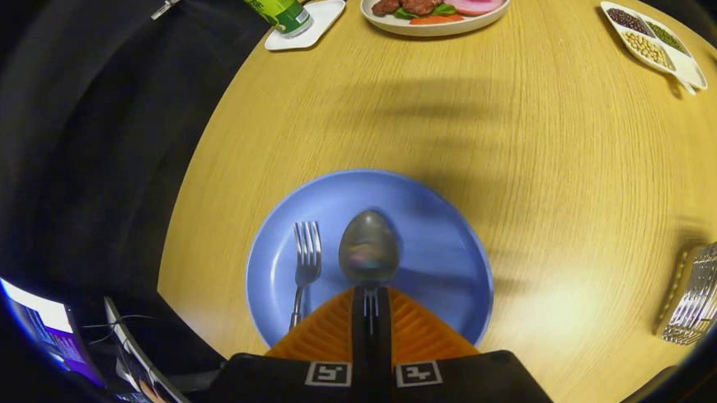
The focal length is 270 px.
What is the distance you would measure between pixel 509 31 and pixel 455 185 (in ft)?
0.72

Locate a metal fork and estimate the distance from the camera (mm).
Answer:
(306, 262), 229 mm

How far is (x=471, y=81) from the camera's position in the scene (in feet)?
0.69

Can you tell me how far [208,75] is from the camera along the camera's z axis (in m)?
0.63

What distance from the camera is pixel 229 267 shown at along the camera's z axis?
0.28 metres

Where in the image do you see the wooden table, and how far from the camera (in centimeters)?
(541, 126), 17.5 centimeters

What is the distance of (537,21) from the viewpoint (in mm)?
191

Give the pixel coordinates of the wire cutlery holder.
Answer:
(705,287)

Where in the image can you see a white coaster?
[310, 25]

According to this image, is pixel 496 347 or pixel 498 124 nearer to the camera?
pixel 496 347

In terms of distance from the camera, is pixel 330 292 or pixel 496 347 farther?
pixel 330 292

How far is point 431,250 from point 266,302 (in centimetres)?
16.0

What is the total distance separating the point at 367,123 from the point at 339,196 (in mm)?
87

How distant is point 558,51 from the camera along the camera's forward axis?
17.6 centimetres

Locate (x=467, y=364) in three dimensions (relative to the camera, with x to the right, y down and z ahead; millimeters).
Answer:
(32, 59, 64)

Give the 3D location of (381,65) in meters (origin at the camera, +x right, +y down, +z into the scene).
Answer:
(0.024, -0.173, 0.264)

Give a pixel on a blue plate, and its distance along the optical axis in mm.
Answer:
(446,250), 182 mm

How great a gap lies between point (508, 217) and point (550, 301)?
80 millimetres

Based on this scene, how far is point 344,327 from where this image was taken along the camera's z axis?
103mm

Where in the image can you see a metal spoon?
(368, 247)

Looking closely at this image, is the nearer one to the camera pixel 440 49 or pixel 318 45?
pixel 440 49

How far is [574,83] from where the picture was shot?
165 mm

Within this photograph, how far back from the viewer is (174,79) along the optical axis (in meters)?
0.55
